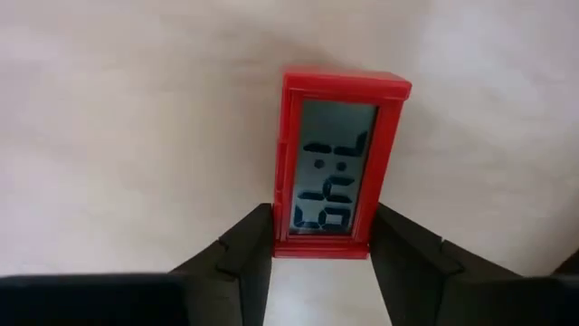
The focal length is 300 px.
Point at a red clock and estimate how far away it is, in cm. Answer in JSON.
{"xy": [340, 104], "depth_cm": 8.3}
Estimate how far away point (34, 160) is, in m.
0.121
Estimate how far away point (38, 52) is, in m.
0.104
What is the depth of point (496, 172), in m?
0.124
